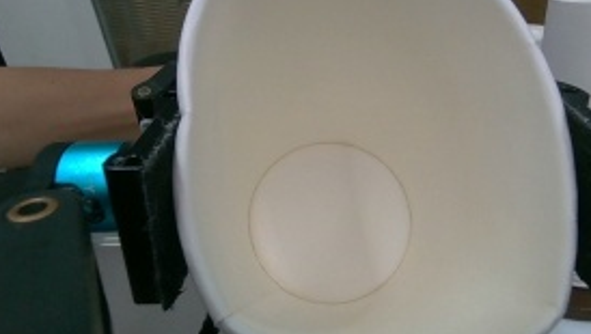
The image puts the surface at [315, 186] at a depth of 13.6 cm.
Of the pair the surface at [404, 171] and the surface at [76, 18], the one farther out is the surface at [76, 18].
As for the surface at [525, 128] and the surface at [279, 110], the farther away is the surface at [279, 110].
